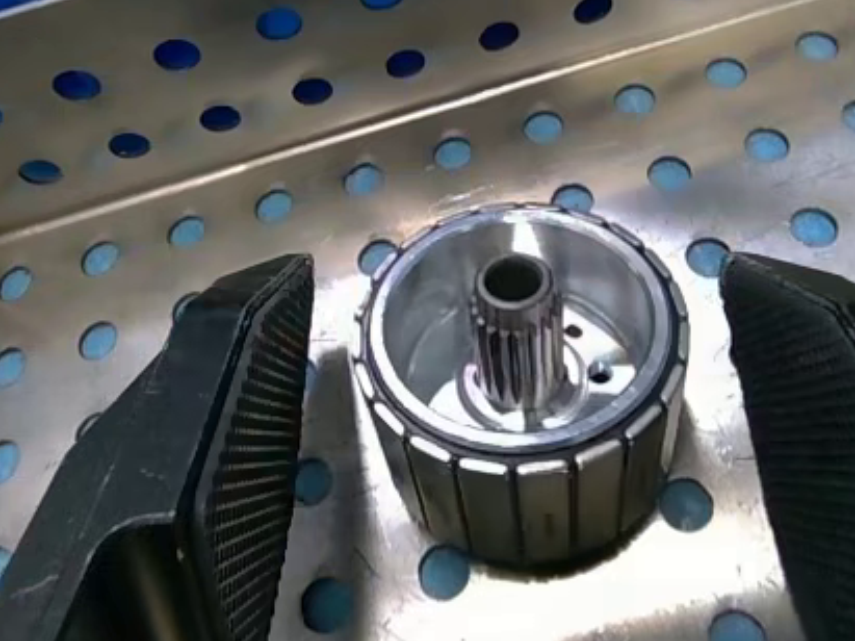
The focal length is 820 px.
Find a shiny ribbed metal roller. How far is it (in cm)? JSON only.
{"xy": [523, 344], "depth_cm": 8.5}
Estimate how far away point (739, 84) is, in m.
0.130
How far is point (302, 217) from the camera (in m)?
0.130
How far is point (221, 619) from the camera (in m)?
0.064
